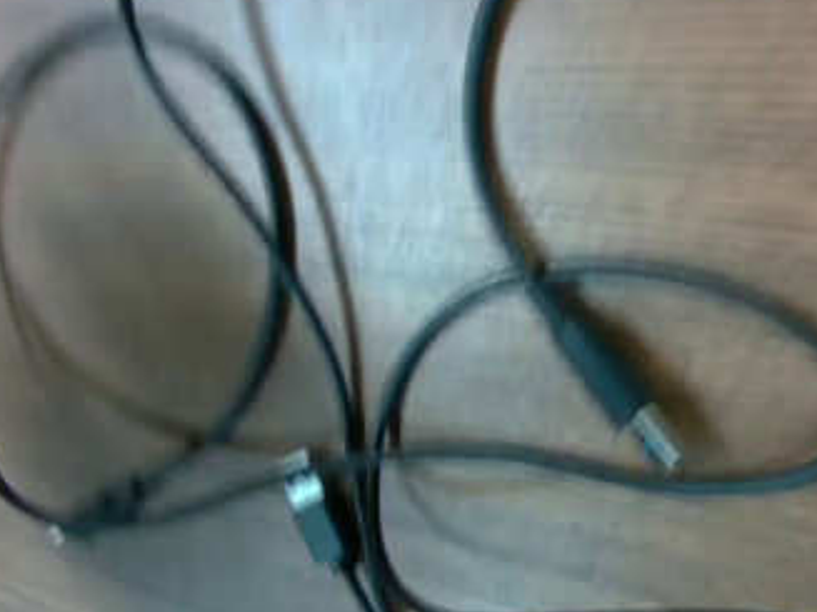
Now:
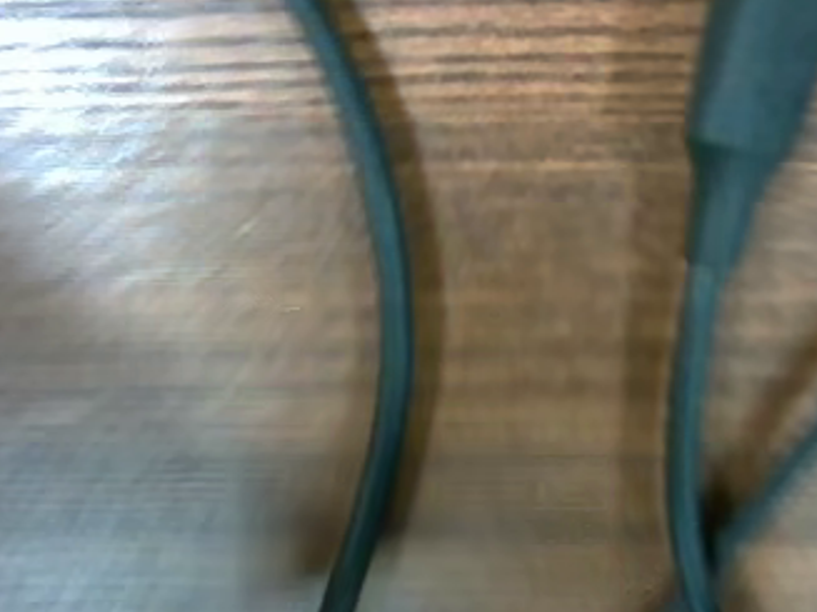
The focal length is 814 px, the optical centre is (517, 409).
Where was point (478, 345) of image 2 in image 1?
[273, 407]
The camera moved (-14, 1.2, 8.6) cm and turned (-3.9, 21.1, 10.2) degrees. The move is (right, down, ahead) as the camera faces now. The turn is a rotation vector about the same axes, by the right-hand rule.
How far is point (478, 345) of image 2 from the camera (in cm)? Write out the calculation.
In image 1: (273, 407)
Lens distortion: small
Without the rotation = (273, 407) rotated by (3.9, -21.1, -10.2) degrees = (-114, 428)
Disparity in x = -114 - 478 = -592 px
Pixels from centre = -114 - 517 = -631 px
Depth = (focal length * move right - pixels from centre * move ahead) / disparity = (814 * (-14) - (-631) * 8.6) / (-592) = (-11396 - (-5426.6)) / (-592) = -5969.4 / (-592) = 10.1 cm
